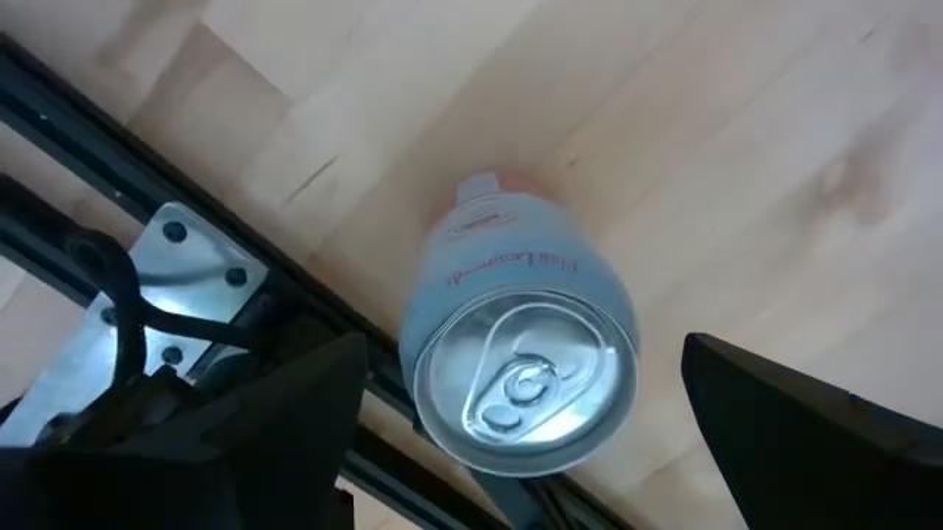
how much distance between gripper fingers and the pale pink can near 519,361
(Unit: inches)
0.1in

